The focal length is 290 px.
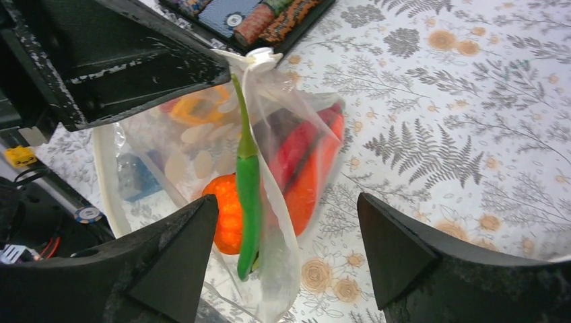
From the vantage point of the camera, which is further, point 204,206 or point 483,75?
point 483,75

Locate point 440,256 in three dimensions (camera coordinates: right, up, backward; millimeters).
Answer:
(37, -22, -70)

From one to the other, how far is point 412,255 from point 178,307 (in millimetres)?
78

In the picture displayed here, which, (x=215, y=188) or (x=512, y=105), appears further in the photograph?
(x=512, y=105)

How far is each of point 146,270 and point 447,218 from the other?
1.253ft

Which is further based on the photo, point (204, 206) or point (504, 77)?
point (504, 77)

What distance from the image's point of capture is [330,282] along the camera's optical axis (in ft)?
1.207

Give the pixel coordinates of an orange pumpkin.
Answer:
(225, 212)

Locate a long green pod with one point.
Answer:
(248,182)

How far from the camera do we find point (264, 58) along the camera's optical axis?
0.535 feet

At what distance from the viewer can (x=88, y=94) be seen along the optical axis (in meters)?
0.140

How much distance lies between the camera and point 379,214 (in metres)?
0.114

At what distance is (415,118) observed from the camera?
1.392 ft

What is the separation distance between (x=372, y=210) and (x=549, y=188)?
37.7 cm

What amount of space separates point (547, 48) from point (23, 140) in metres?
0.605

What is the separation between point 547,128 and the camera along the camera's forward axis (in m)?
0.388

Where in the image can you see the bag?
(296, 155)

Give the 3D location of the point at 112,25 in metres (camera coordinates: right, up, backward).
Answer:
(-0.081, 0.064, -0.133)

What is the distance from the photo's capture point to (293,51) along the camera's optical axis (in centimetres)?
50.5

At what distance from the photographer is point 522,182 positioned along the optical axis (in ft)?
1.213
